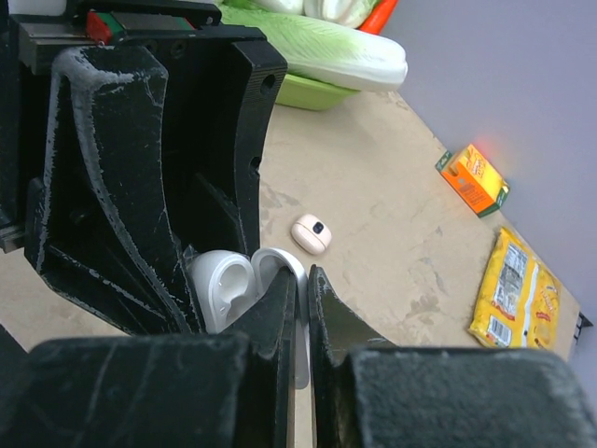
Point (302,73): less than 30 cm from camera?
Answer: no
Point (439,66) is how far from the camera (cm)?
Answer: 65.3 cm
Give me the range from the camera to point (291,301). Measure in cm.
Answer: 10.3 cm
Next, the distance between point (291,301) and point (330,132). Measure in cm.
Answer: 52.6 cm
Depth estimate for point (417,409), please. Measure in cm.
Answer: 3.0 cm
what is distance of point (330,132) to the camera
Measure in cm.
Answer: 59.6 cm
